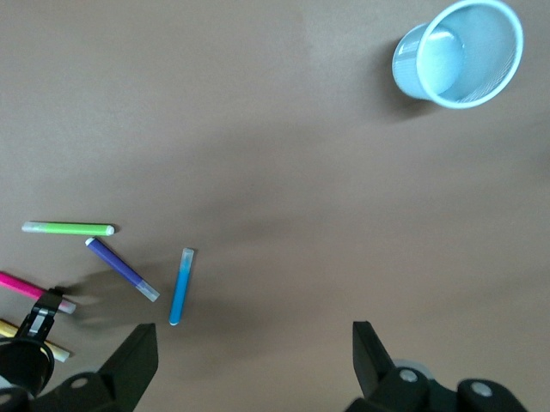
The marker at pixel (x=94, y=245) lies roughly 40.2 centimeters from the fingertips.
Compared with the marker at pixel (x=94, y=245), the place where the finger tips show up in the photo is lower.
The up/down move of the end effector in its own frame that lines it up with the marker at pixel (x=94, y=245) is 3.1 centimeters down.
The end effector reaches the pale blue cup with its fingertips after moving 21.4 centimeters to the right, 20.0 centimeters up and 23.0 centimeters forward.
